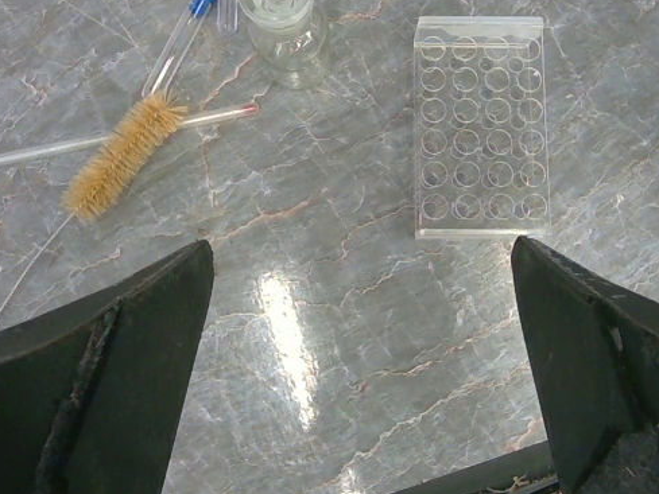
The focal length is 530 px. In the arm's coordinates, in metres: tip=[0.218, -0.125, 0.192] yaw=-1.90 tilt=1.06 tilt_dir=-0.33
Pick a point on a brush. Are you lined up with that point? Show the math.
Brush: pixel (154, 117)
Spot straight below the gripper: (363, 270)
Offset right in the image ≈ -0.126 m
Offset up in the image ≈ 0.091 m
Image right, in the arm's axes = (cos(yaw), sin(yaw)) = (cos(-1.90), sin(-1.90)) = (-0.323, -0.946)
Image up, in the arm's axes = (-sin(yaw), cos(yaw)) = (0.946, -0.323)
Move = offset right × image right + offset up × image up = -0.126 × (-0.323, -0.946) + 0.091 × (0.946, -0.323) = (0.127, 0.090) m
Target = tip + move = (0.218, -0.125) + (0.127, 0.090) = (0.345, -0.035) m
Distance to move = √(0.127² + 0.090²) = 0.156 m
Lined up (within 0.02 m)? 0.156 ≥ 0.02, so no
